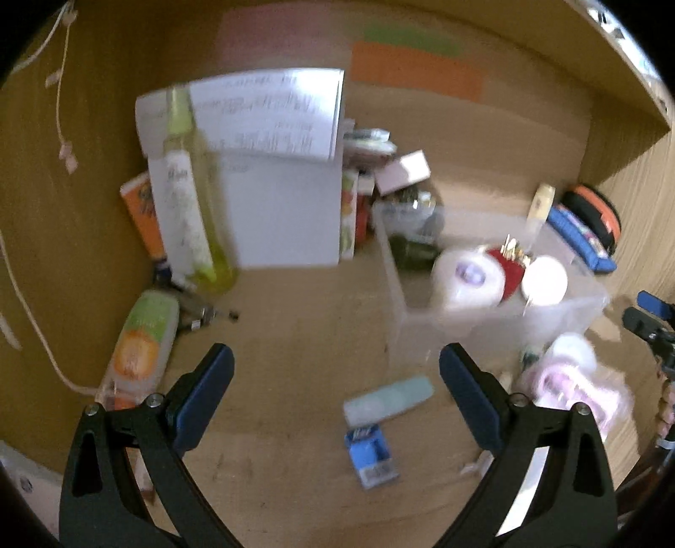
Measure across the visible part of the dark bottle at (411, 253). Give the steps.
Physical size: about 3.4 cm
Edge pixels: (408, 271), (415, 241)
Size in pixels = sqrt((415 - 408)^2 + (271 - 241)^2) = 31 px
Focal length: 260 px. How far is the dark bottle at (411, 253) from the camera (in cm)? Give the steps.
Depth = focal length * physical size / size in pixels = 260 * 3.4 / 31 = 28.5 cm
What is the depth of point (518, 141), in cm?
33.2
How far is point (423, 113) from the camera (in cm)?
31.1
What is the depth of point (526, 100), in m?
0.279
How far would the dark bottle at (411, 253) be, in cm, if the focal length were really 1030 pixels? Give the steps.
Depth = focal length * physical size / size in pixels = 1030 * 3.4 / 31 = 113.0 cm
